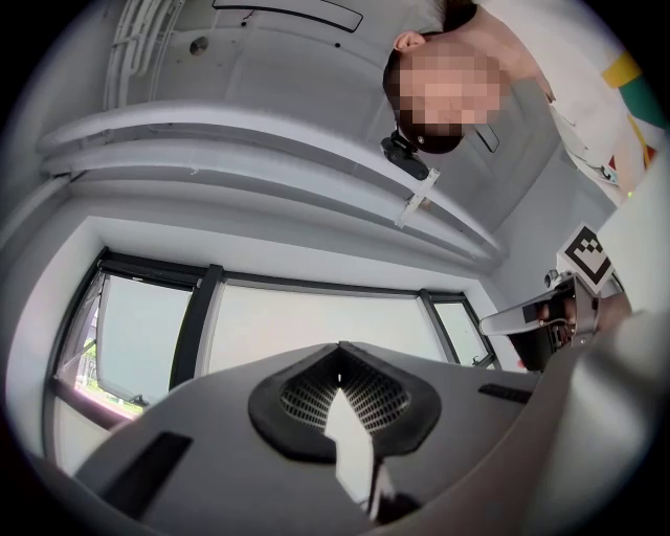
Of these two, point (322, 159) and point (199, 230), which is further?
point (322, 159)

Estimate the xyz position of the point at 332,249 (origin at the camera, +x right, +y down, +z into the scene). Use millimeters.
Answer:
(-17, -94, 853)

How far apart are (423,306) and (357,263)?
2.802 ft

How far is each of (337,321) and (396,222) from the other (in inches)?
29.72

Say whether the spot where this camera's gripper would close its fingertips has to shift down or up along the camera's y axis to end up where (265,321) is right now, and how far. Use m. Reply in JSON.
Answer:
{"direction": "down", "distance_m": 0.241}

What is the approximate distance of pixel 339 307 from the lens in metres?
1.024

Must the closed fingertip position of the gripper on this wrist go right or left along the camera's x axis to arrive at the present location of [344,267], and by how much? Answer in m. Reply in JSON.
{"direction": "right", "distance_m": 0.049}

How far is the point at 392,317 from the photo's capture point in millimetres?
1126

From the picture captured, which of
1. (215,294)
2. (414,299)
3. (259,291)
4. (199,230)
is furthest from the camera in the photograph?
(414,299)

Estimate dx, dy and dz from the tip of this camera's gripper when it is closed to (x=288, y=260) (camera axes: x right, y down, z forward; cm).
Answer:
(-26.3, -9.0, 72.4)

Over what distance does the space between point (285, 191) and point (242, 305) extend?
667 mm

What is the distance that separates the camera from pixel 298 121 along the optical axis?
1.705 feet

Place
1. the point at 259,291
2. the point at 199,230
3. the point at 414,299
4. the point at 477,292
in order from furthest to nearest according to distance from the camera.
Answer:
the point at 477,292
the point at 414,299
the point at 259,291
the point at 199,230

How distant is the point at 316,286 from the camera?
1009 mm

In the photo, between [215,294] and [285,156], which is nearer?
[285,156]

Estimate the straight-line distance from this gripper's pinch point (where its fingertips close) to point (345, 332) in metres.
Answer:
0.879

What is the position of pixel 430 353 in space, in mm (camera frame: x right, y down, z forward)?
(732, 666, 1021)

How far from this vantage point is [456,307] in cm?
150.8

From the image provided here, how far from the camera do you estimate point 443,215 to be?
2.422 meters

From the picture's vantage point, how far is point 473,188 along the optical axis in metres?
2.131

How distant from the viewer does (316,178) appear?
71.9cm

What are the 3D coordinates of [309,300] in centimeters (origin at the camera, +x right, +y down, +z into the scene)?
(-16.5, 21.5, 97.3)

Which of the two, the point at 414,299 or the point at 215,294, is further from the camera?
the point at 414,299

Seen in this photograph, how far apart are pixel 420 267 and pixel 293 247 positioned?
935 mm

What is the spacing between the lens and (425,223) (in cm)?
104.3

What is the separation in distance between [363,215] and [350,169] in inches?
44.94

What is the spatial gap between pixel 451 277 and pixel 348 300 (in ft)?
3.483
